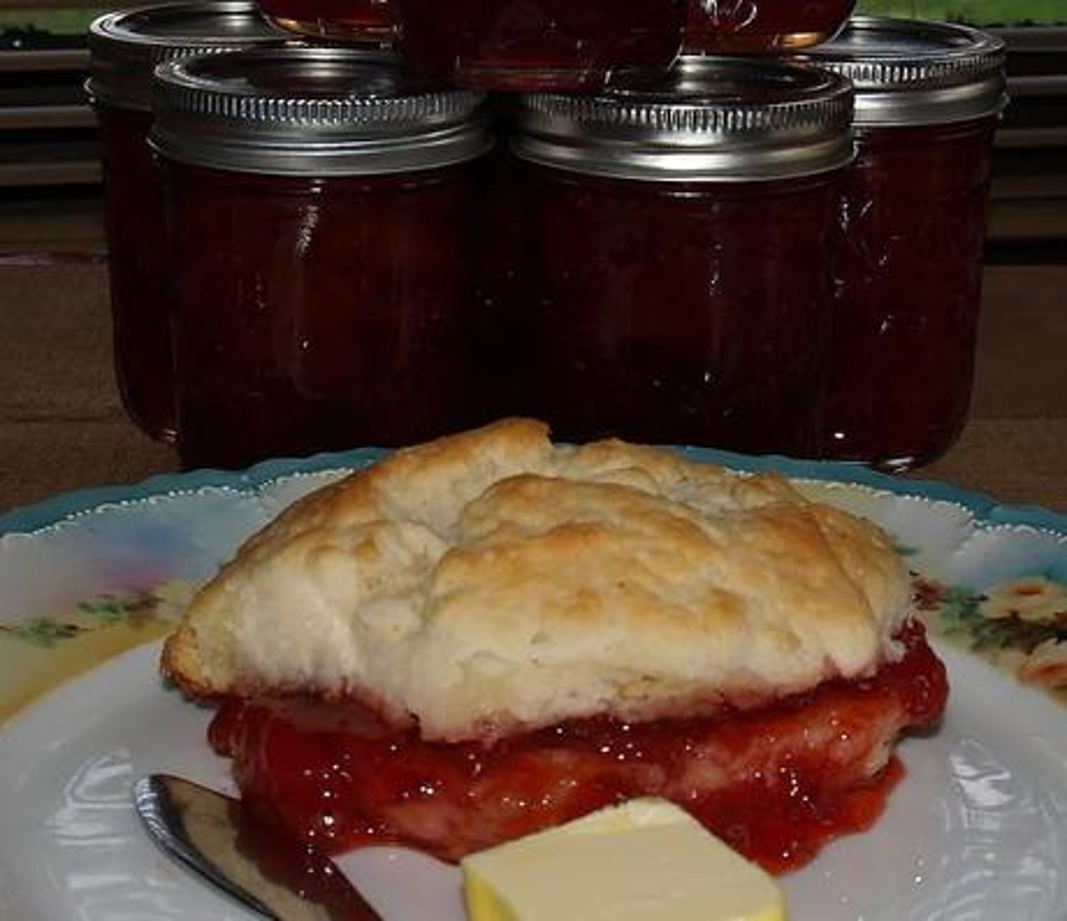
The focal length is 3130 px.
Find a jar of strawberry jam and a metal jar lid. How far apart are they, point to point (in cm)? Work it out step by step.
Jar of strawberry jam: at (908, 235), depth ≈ 71.3 cm
Metal jar lid: at (311, 114), depth ≈ 65.5 cm
Offset in the image plane ≈ 13.4 cm
Depth offset = 71.3 - 65.5 = 5.8 cm
Straight-line distance = sqrt(offset in the image plane^2 + depth offset^2) = sqrt(13.4^2 + 5.8^2) = 14.6 cm
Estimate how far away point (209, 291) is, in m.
0.672
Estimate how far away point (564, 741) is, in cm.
51.8
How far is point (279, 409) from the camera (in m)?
0.676
